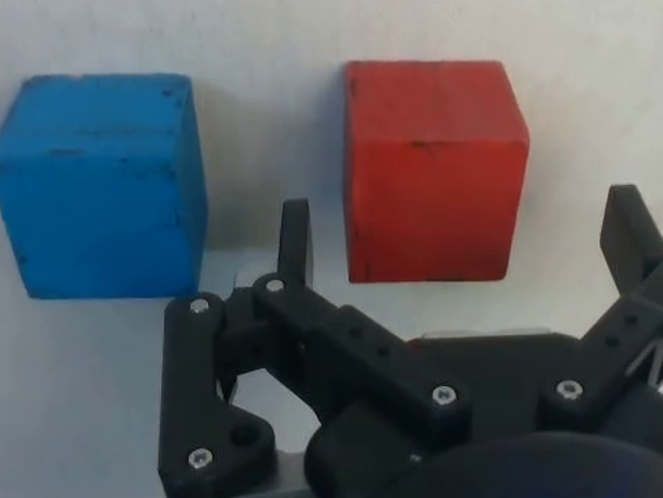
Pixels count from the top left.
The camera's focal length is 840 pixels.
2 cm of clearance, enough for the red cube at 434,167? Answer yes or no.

no

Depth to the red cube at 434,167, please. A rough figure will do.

about 23 cm

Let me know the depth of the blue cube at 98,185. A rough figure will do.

about 23 cm

